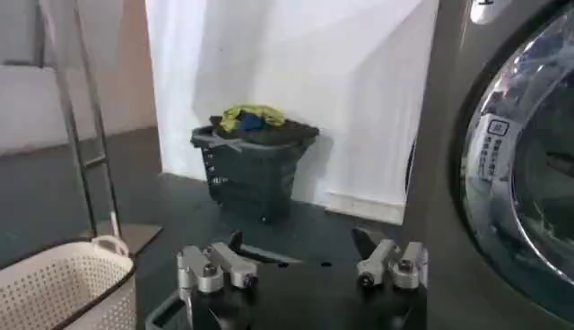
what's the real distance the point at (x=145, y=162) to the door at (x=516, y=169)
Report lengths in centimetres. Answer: approximately 209.2 centimetres
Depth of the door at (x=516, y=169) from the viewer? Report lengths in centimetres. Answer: approximately 43.8 centimetres
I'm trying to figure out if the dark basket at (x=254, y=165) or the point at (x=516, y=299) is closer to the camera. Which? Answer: the point at (x=516, y=299)
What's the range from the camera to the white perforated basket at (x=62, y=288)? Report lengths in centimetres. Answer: approximately 67.6 centimetres
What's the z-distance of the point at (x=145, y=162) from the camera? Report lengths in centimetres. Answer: approximately 205.4 centimetres
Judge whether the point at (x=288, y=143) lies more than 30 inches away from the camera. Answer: yes
